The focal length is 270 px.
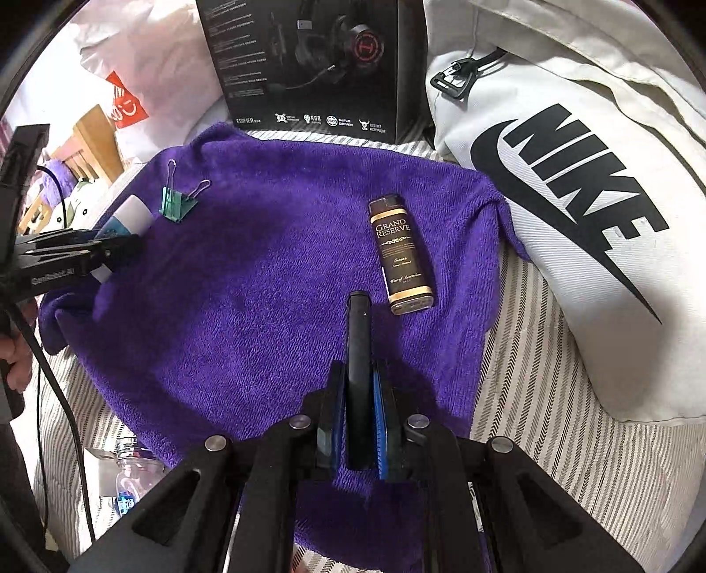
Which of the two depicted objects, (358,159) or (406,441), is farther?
(358,159)

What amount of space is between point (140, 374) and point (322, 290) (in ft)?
0.451

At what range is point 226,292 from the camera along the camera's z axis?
156mm

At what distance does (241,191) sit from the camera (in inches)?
7.86

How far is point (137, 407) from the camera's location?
11.9 centimetres

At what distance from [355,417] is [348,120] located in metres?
0.250

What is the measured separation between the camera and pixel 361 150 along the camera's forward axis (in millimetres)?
163

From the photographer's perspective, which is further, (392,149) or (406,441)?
(392,149)

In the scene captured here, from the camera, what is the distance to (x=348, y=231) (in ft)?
0.560

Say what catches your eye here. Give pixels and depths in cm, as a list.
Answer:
- slim black bar (358, 353): 11.5 cm
- striped bed (530, 397): 12.1 cm

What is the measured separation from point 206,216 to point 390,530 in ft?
0.801

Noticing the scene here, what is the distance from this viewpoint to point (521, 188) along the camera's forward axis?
0.401 ft

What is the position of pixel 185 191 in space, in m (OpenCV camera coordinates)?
(-0.169, -0.106, 0.210)

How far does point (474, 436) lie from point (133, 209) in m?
0.292

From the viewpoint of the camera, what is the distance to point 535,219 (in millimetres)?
121

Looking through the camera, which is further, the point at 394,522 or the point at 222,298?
the point at 222,298

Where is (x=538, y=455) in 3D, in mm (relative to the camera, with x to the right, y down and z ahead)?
(97, 84, 105)

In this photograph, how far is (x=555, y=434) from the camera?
10.8cm
